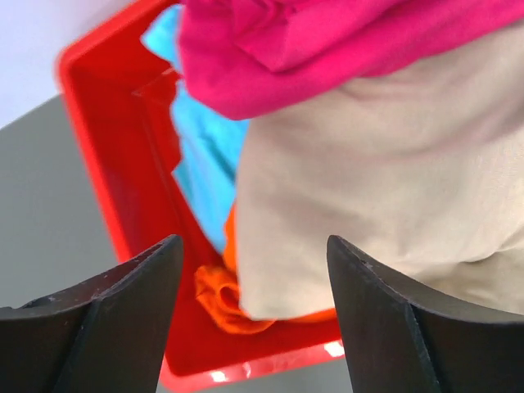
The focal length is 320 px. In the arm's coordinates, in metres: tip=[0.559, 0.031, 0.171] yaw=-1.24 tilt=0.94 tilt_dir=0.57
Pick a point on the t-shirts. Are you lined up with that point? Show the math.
T-shirts: pixel (368, 164)
Going straight down, the gripper lands at: (282, 233)
Error right in the picture ≈ 0.052 m
Error up in the picture ≈ 0.043 m
Picture right, in the arm's axes = (cos(yaw), sin(yaw)) = (cos(-1.24), sin(-1.24)) = (0.325, -0.946)
Picture up, in the arm's axes = (-sin(yaw), cos(yaw)) = (0.946, 0.325)
Move = error right × picture right + error up × picture up = 0.052 × (0.325, -0.946) + 0.043 × (0.946, 0.325) = (0.058, -0.035) m
Goal = tip + move = (0.559, 0.031) + (0.058, -0.035) = (0.617, -0.004) m
Distance to move = √(0.058² + (-0.035)²) = 0.068 m
Lined up (within 0.02 m)? 0.068 ≥ 0.02, so no
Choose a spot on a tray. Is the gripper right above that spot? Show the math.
Tray: pixel (106, 139)
Going straight down, the gripper lands at: (282, 233)
Error right in the picture ≈ -0.159 m
Error up in the picture ≈ 0.073 m
Picture right, in the arm's axes = (cos(yaw), sin(yaw)) = (cos(-1.24), sin(-1.24)) = (0.325, -0.946)
Picture up, in the arm's axes = (-sin(yaw), cos(yaw)) = (0.946, 0.325)
Move = error right × picture right + error up × picture up = -0.159 × (0.325, -0.946) + 0.073 × (0.946, 0.325) = (0.017, 0.174) m
Goal = tip + move = (0.559, 0.031) + (0.017, 0.174) = (0.576, 0.205) m
Distance to move = √(0.017² + 0.174²) = 0.175 m
Lined up (within 0.02 m)? 0.175 ≥ 0.02, so no
